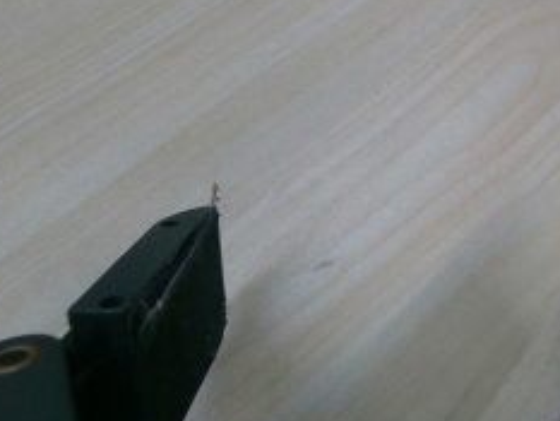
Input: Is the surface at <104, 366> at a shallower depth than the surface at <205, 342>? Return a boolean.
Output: True
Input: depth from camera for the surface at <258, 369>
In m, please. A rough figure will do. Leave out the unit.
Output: 0.11
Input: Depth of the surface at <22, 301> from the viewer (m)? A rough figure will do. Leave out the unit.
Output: 0.12
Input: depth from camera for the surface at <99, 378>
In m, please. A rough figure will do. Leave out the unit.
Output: 0.07
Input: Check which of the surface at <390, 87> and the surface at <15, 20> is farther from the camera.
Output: surface at <15, 20>
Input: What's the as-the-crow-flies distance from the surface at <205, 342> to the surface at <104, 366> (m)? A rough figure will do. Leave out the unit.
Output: 0.02
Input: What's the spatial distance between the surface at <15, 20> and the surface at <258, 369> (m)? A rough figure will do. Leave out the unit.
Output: 0.12
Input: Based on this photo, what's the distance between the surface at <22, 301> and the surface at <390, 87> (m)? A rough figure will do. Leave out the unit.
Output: 0.10
